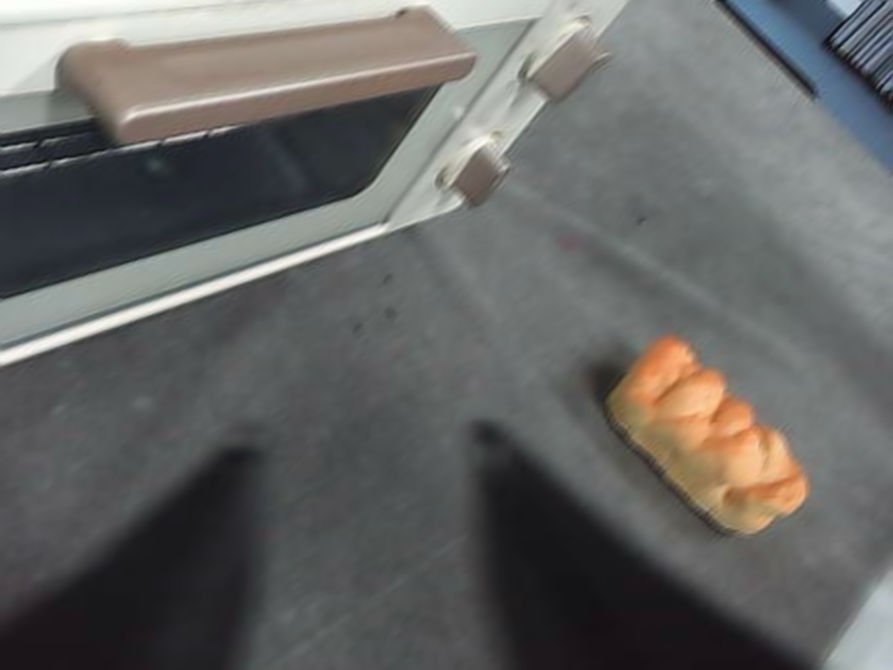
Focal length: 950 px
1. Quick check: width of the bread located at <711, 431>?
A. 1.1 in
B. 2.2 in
B. 2.2 in
